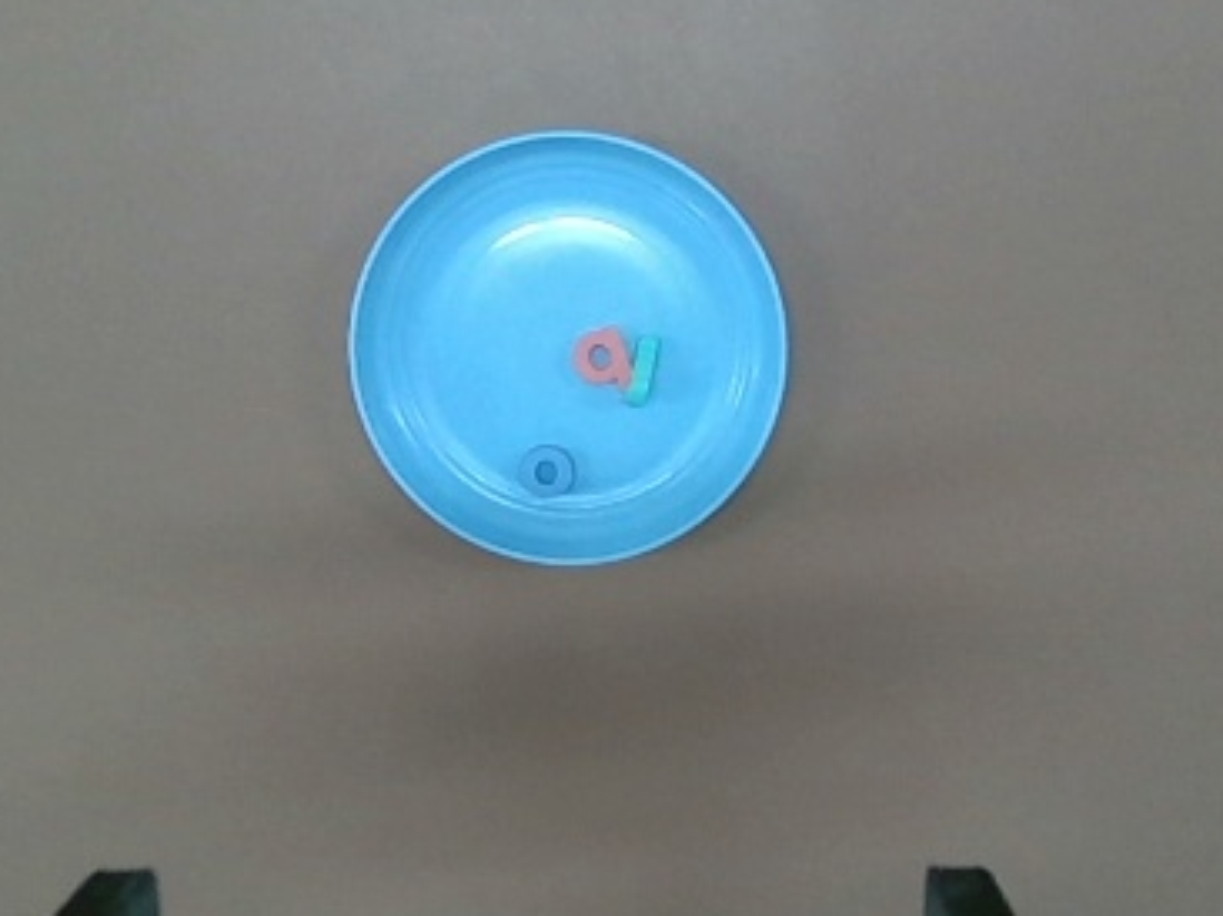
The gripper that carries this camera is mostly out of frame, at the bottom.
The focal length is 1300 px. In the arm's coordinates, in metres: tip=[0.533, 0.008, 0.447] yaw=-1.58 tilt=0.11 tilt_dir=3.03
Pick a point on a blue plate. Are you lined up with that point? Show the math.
Blue plate: at (569, 325)
Where the gripper would land: (615, 354)
Gap right in the picture ~ -0.021 m
Gap up in the picture ~ 0.014 m
Picture right, in the arm's axes = (cos(yaw), sin(yaw)) = (cos(-1.58), sin(-1.58)) = (-0.009, -1.000)
Picture up, in the arm's axes = (-sin(yaw), cos(yaw)) = (1.000, -0.009)
Move = gap right * picture right + gap up * picture up = -0.021 * (-0.009, -1.000) + 0.014 * (1.000, -0.009) = (0.014, 0.021) m
Target = tip + move = (0.533, 0.008) + (0.014, 0.021) = (0.547, 0.029) m
Length of the move = sqrt(0.014**2 + 0.021**2) = 0.025 m
Lined up (within 0.02 m)? 0.025 >= 0.02, so no
